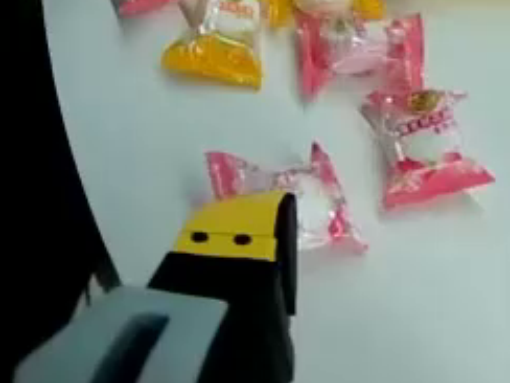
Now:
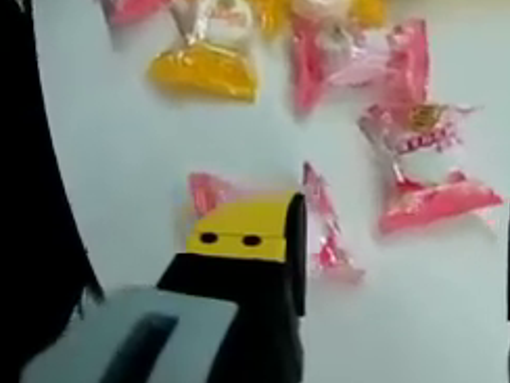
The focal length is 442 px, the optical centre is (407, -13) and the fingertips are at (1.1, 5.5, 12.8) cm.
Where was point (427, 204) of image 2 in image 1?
[426, 181]
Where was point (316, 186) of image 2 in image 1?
[324, 164]
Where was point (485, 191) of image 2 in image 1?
[479, 170]
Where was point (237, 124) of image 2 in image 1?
[245, 109]
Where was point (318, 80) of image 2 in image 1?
[322, 68]
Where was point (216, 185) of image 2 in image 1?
[232, 162]
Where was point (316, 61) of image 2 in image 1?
[319, 51]
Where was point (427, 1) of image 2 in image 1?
out of view
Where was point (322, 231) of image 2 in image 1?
[330, 206]
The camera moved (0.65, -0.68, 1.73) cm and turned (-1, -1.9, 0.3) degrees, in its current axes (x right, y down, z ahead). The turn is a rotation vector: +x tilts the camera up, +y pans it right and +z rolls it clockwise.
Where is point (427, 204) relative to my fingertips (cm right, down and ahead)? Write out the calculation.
Same point in image 1: (426, 181)
Lens distortion: too large to triangulate
Depth ≈ 16.3 cm
Right of the camera ≈ 0.8 cm
Down from the camera ≈ 8.7 cm
From the fingertips = (right, down, depth) - fingertips = (0.8, 8.7, 16.3) - (1.1, 5.5, 12.8) = (-0.3, 3.2, 3.5) cm
Would the fingertips close on that exact spot? no
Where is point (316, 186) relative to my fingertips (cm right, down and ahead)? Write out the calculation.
Same point in image 1: (324, 164)
Lens distortion: too large to triangulate
Depth ≈ 15.1 cm
Right of the camera ≈ -3.4 cm
Down from the camera ≈ 7.5 cm
From the fingertips = (right, down, depth) - fingertips = (-3.4, 7.5, 15.1) - (1.1, 5.5, 12.8) = (-4.5, 2.0, 2.3) cm
Would the fingertips close on that exact spot? no
